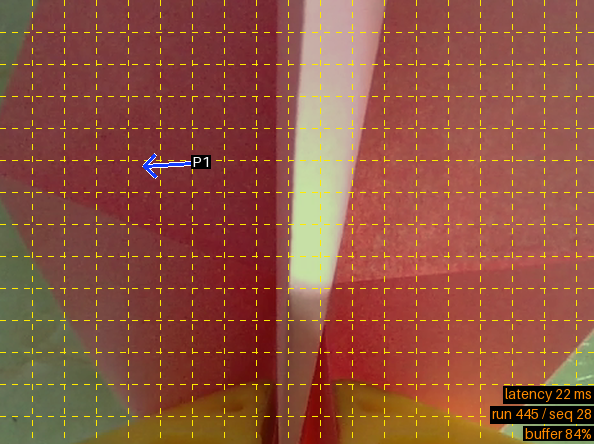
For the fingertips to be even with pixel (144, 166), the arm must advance 1 centimeter.
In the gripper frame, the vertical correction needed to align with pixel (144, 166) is 4 centimeters up.
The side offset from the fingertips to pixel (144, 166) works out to 3 centimeters to the left.
